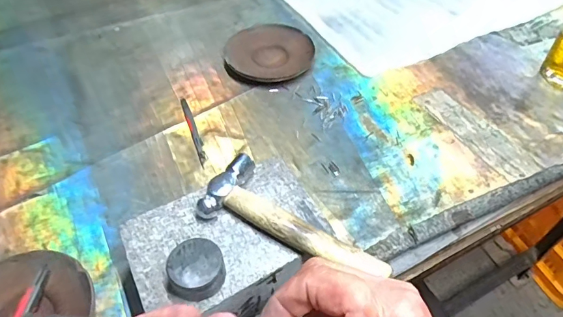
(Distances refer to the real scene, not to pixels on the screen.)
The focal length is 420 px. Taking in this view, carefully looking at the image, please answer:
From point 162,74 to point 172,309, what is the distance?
1.278 feet

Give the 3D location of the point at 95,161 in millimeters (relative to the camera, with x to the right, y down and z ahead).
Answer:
(-196, 3, 443)

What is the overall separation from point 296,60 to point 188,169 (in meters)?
0.210

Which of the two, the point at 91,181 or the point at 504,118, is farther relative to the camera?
the point at 504,118

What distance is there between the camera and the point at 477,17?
626 millimetres

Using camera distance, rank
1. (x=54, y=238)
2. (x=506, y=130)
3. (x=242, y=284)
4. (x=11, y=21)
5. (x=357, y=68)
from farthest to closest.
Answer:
(x=11, y=21) > (x=357, y=68) > (x=506, y=130) > (x=54, y=238) > (x=242, y=284)

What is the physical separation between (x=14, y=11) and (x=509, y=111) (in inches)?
27.75

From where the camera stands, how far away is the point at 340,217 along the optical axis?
400 mm

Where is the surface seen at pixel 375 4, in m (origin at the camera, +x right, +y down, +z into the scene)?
(0.144, -0.235, 0.641)

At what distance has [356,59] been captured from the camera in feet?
1.829

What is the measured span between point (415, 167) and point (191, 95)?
0.272 m

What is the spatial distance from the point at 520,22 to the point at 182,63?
19.97 inches

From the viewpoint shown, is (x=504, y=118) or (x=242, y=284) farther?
(x=504, y=118)

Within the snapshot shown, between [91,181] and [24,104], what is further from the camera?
[24,104]

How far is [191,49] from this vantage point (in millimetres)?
570

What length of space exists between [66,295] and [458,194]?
0.370 meters

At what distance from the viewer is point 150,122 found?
48.3 cm

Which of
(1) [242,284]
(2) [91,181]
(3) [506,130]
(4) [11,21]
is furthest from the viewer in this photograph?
(4) [11,21]

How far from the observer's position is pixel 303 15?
628 millimetres

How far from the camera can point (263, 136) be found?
18.46 inches

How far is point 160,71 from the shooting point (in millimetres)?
536

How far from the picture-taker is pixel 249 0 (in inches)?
25.79

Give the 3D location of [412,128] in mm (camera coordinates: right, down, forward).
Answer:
(149, -35, 478)
